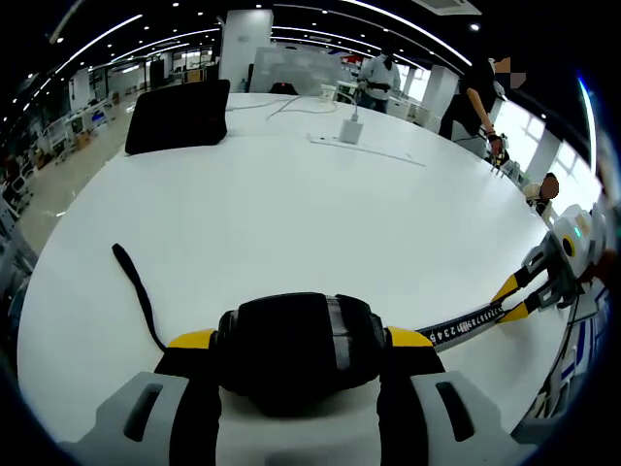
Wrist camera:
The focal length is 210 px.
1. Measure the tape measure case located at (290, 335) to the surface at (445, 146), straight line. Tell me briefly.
1136 mm or so.
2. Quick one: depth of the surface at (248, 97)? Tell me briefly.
698 mm from the camera.
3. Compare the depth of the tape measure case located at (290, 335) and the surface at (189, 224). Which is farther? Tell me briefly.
That's the surface at (189, 224).
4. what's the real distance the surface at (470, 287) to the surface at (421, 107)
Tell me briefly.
Approximately 6039 mm.
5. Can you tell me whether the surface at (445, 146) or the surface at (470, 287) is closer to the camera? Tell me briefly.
It's the surface at (470, 287).
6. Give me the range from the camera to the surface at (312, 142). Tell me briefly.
404 mm or so.
